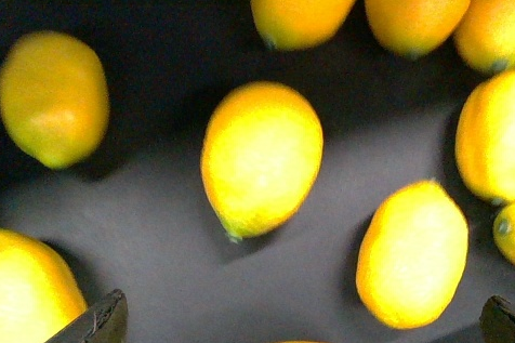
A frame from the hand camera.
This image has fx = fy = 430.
You're trying to reach the lemons @ (260, 158). Move left or right?

left

find the forward offset of the lemons @ (260, 158) from the fingertips along the gripper's pointing direction
Answer in m. Digits only.

0.114

